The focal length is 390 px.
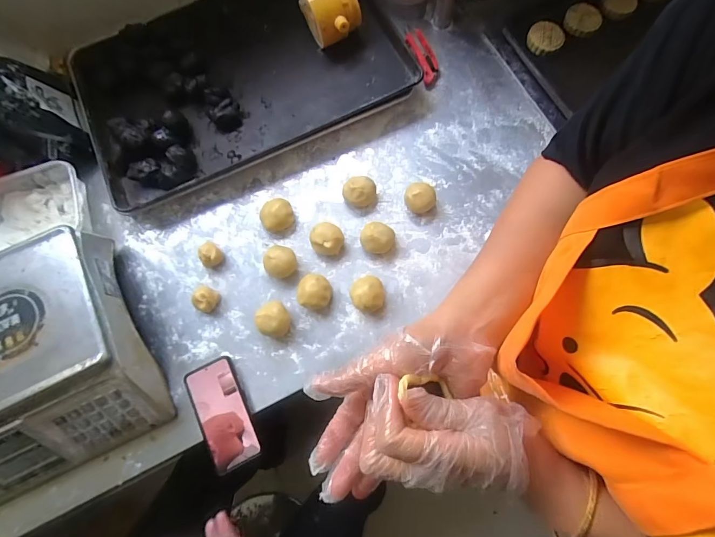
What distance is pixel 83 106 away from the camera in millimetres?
743

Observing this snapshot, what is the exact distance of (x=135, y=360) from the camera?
616mm

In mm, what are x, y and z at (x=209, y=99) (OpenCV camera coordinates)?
(-275, -315, 735)

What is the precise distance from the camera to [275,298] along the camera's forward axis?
0.687 metres

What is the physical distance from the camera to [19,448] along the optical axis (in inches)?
22.95

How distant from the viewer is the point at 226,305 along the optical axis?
693mm

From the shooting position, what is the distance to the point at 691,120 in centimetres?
20.1

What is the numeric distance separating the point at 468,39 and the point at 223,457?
0.901 metres

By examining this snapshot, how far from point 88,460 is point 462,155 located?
797 mm

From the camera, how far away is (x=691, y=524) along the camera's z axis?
200 mm

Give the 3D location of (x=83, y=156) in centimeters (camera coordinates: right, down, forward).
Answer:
(-50.4, -20.8, 74.6)

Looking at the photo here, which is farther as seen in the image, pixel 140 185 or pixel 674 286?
pixel 140 185

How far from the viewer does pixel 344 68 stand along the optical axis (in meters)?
0.768

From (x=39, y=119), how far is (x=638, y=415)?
906 millimetres

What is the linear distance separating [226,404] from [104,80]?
24.94 inches

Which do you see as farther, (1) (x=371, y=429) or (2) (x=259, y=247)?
(2) (x=259, y=247)

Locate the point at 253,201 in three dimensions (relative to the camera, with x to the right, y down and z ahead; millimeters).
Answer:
(-190, -126, 734)

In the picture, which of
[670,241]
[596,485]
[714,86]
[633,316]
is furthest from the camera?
[596,485]

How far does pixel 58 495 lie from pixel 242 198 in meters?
0.548

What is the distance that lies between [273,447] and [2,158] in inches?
42.11

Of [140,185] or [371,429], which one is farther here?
[140,185]

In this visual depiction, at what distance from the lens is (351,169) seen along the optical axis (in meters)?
0.729

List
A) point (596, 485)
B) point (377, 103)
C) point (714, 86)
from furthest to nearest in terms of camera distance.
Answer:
1. point (377, 103)
2. point (596, 485)
3. point (714, 86)
